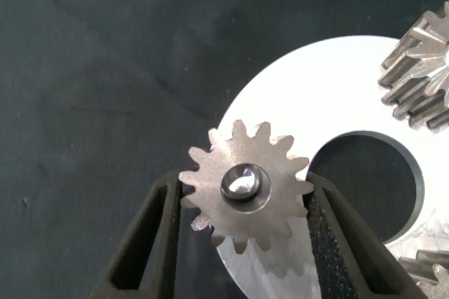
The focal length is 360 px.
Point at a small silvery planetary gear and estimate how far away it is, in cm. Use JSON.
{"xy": [248, 186], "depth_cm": 12.1}
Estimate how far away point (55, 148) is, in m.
0.172
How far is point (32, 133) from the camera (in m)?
0.174
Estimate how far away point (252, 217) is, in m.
0.109
